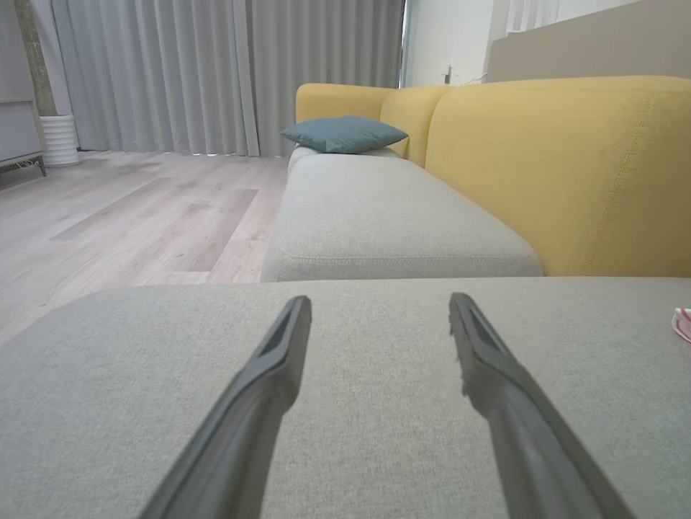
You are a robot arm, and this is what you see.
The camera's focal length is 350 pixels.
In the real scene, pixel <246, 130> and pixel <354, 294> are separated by 3.6m, point to point.
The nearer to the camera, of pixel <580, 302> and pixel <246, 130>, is pixel <580, 302>.
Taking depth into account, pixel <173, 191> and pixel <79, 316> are 2.1m apart.
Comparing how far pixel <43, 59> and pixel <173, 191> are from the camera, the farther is pixel <43, 59>.
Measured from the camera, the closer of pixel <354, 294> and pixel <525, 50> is pixel <354, 294>.
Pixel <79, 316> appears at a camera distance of 0.4m.
